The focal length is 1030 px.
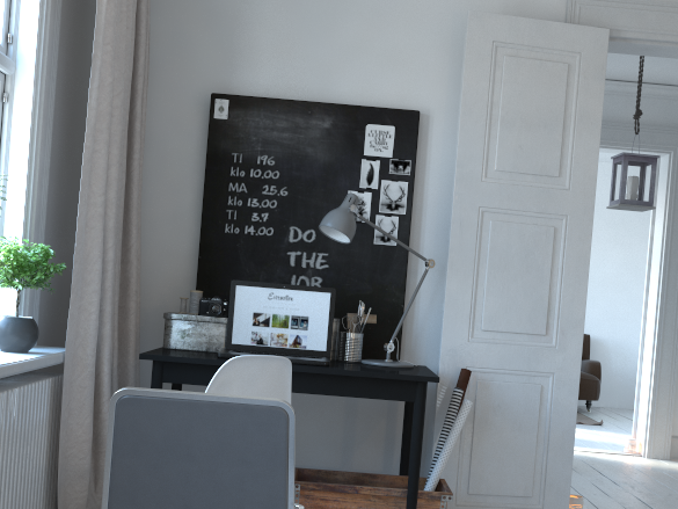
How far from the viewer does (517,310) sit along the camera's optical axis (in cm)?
461

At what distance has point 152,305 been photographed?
15.5 feet

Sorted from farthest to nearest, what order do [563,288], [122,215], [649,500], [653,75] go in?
[653,75] > [649,500] > [563,288] > [122,215]

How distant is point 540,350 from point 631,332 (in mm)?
7525

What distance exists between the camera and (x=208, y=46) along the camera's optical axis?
478 centimetres

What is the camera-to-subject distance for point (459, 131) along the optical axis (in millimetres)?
4585

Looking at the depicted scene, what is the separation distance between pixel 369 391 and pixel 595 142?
5.35 feet

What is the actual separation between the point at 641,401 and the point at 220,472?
615 cm

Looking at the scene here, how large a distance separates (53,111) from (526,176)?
2045 millimetres

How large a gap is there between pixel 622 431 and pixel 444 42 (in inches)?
224

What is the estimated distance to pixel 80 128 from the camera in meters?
4.57

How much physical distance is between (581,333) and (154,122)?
2174 millimetres

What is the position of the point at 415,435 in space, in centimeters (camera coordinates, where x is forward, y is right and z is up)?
(398, 30, -71)

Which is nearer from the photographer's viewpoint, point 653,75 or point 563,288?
point 563,288

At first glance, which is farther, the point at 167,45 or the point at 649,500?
the point at 649,500

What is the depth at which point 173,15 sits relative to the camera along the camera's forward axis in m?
4.79

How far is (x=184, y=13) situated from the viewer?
15.7 feet

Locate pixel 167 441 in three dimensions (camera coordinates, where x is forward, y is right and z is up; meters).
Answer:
(2.34, -0.39, -0.43)

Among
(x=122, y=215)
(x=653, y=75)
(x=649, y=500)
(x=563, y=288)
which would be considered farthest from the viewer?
(x=653, y=75)

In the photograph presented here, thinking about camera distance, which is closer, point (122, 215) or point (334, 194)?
point (122, 215)

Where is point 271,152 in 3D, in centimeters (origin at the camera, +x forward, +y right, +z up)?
(471, -30, 46)

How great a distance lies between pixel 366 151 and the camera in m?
4.70

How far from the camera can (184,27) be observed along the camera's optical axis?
188 inches
